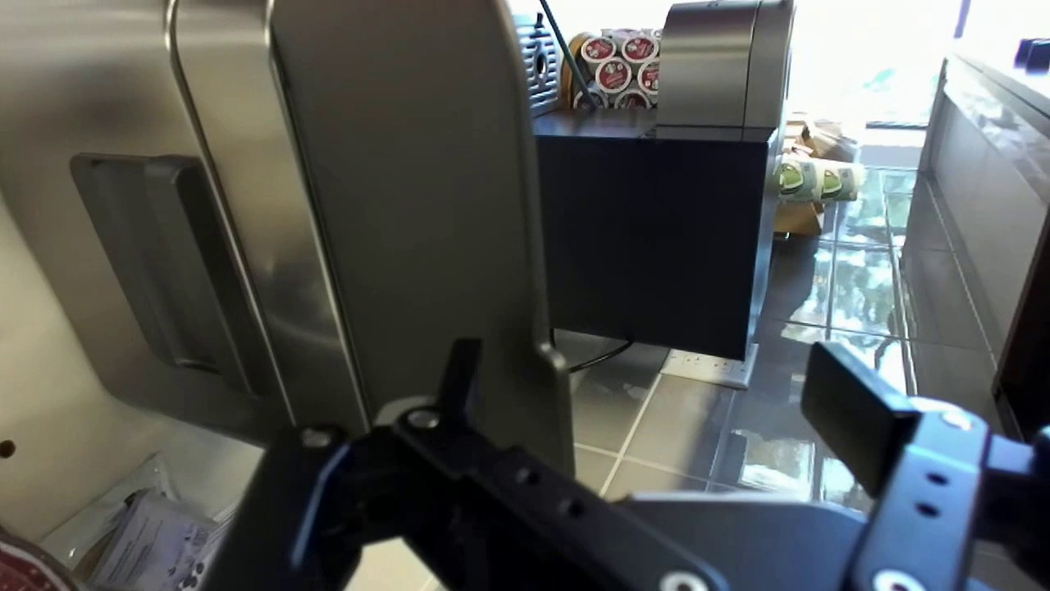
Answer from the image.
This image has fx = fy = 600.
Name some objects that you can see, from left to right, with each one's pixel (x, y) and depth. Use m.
- clear plastic bag: [89, 530], 0.359 m
- stainless steel appliance: [249, 219], 0.230 m
- coffee pod: [595, 51], 0.848 m
- coffee pod: [613, 75], 0.835 m
- coffee pod: [632, 98], 0.824 m
- coffee pod: [639, 48], 0.822 m
- coffee pod: [648, 75], 0.815 m
- silver metal appliance: [723, 64], 0.595 m
- white power strip: [736, 374], 0.879 m
- gray counter: [987, 155], 1.043 m

